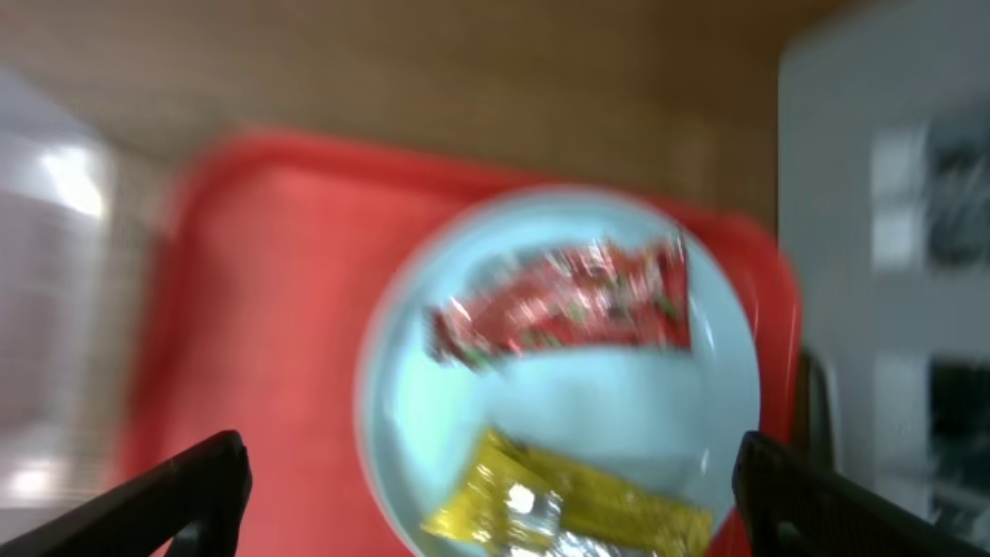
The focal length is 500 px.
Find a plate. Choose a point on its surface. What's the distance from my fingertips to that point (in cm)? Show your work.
Where the fingertips would meet: pixel (490, 457), depth ≈ 9.5 cm
Plate: pixel (644, 410), depth ≈ 25.0 cm
Forward = object depth - fingertip depth = 25.0 - 9.5 = 15.5 cm
Right of the fingertips ≈ 7.5 cm
Down from the fingertips ≈ 3.2 cm
Straight-line distance = sqrt(forward^2 + right^2 + down^2) = sqrt(15.5^2 + 7.5^2 + 3.2^2) = 17.5 cm
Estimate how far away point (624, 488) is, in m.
0.234
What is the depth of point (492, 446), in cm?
23.0
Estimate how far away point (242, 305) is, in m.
0.223
